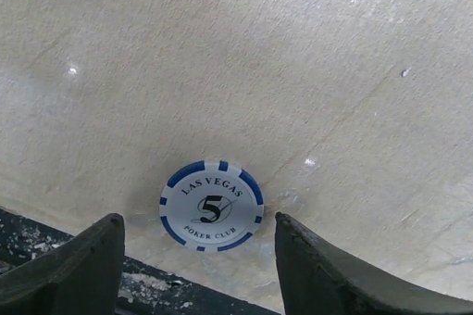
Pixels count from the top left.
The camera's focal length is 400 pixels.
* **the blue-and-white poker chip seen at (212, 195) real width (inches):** 1.6
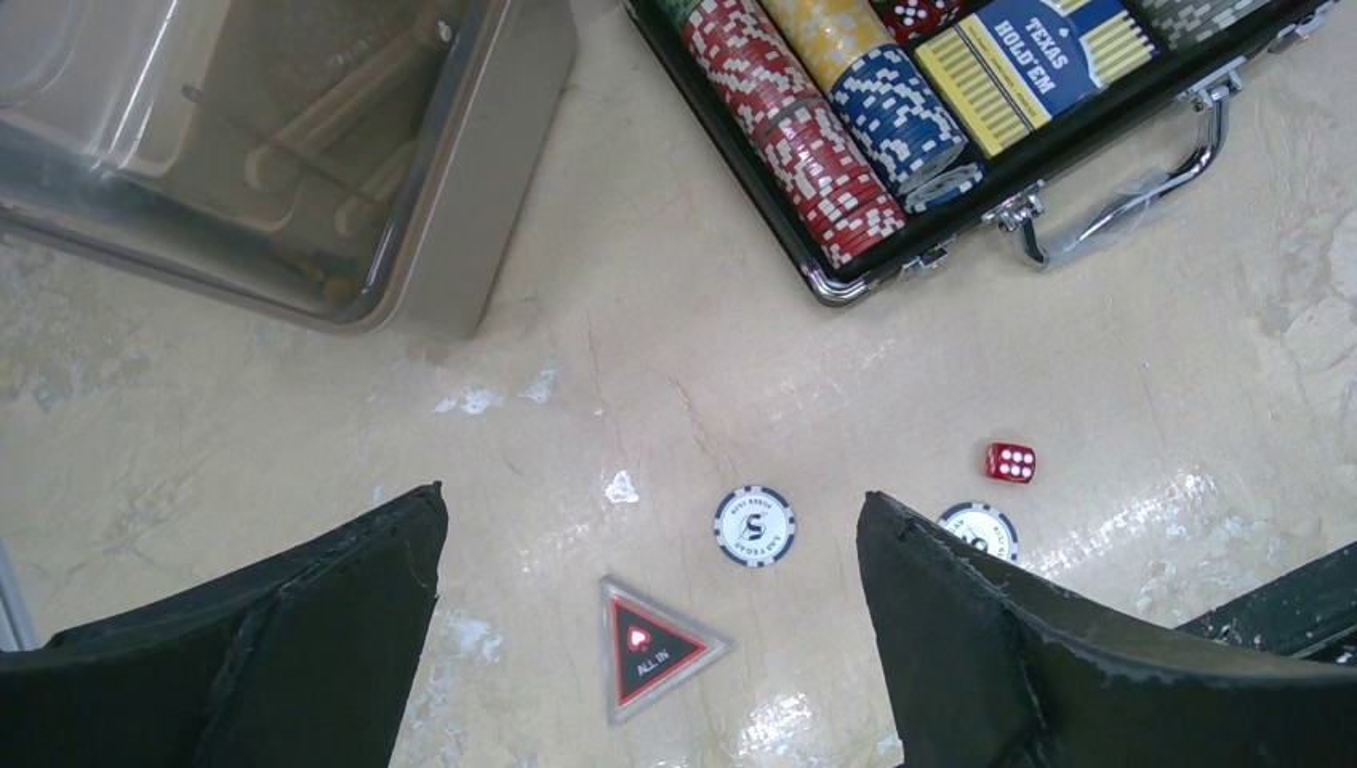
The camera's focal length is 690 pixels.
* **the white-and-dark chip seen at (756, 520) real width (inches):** 1.6
